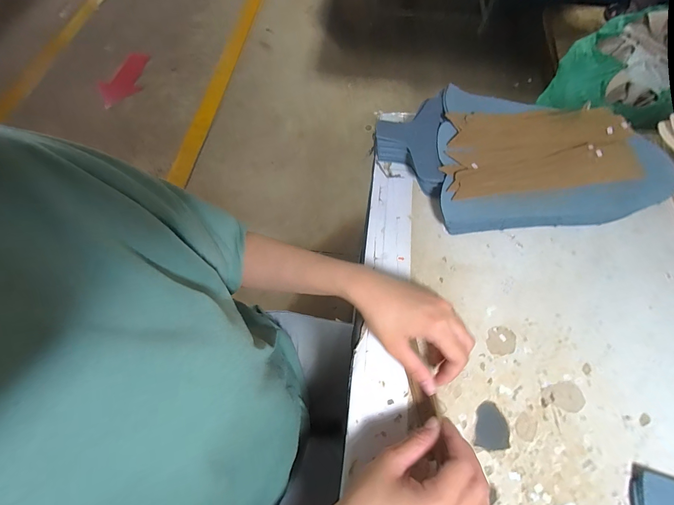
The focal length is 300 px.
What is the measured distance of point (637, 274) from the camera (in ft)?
1.201

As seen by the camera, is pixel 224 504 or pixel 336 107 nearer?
pixel 224 504

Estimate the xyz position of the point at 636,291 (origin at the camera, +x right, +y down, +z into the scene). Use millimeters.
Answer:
(359, 47, 358)

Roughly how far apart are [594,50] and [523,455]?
1.112 metres

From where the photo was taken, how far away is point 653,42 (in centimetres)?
82.6

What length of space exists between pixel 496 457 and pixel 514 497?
0.033 m

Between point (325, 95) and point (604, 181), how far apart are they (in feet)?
5.482

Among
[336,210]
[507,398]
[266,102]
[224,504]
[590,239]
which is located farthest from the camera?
[266,102]

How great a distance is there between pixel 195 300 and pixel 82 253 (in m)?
0.072

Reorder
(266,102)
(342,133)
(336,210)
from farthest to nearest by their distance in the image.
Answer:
(266,102), (342,133), (336,210)

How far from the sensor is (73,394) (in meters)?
0.139

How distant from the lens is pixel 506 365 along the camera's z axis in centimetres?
32.7

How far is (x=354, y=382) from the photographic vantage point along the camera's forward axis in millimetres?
320

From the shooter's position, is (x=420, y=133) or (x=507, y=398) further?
(x=420, y=133)

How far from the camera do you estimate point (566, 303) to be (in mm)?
354

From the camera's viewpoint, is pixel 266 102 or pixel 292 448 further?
pixel 266 102

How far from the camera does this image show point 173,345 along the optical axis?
18.2 cm

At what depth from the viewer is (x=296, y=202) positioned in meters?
1.409

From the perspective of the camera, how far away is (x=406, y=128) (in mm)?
427

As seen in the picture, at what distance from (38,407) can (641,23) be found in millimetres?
1413

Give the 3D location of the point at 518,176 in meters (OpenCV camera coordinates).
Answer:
(0.231, -0.096, 0.380)

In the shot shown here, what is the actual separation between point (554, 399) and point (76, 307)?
41.3cm

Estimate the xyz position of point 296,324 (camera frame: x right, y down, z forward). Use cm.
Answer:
(-7.3, 13.1, 54.8)
